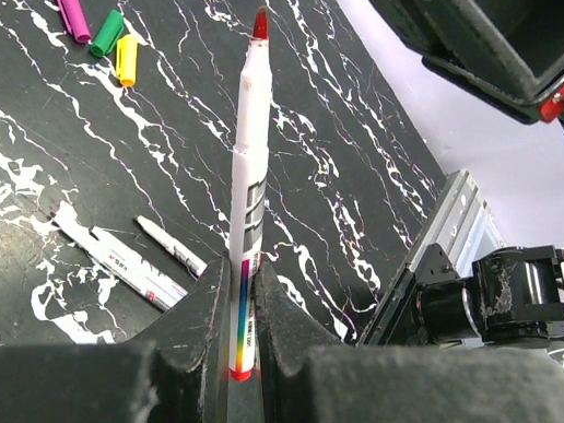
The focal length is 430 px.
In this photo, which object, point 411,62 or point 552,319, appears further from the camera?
point 411,62

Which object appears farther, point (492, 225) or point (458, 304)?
point (492, 225)

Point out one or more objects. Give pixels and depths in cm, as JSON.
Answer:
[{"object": "white pen", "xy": [247, 172], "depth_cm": 11.8}]

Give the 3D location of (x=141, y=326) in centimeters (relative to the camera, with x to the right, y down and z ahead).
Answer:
(-9.2, 7.5, 27.3)

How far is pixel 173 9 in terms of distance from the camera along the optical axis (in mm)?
382

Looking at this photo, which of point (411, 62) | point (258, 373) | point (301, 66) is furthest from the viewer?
point (411, 62)

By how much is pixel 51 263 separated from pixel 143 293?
2.33 inches

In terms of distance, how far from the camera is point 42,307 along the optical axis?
0.24 m

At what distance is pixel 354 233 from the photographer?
45.9 cm

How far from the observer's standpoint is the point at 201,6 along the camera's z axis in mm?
408

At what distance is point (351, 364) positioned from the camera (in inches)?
1.34

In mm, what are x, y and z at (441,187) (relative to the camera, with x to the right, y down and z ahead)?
(225, -34, 629)

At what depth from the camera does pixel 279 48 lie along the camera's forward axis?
0.47 metres

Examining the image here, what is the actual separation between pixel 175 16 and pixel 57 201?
0.697ft

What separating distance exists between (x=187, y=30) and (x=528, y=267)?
37.0 centimetres

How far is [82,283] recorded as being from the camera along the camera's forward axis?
0.26 metres

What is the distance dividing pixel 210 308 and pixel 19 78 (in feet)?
0.83

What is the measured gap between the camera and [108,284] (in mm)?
267
